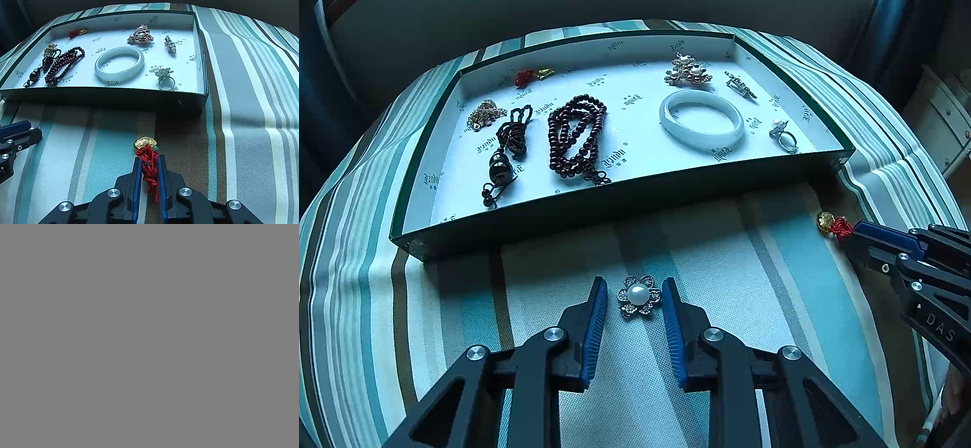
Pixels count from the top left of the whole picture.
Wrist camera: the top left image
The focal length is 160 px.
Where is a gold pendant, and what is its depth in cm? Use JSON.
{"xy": [144, 142], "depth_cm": 14.0}
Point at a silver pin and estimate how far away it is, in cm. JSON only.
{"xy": [170, 44], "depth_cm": 21.4}
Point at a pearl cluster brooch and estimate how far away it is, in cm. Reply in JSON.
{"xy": [140, 36], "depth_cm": 22.3}
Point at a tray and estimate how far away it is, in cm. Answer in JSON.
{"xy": [101, 97], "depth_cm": 15.3}
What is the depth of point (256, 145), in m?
0.13
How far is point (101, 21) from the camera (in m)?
0.27
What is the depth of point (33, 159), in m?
0.15
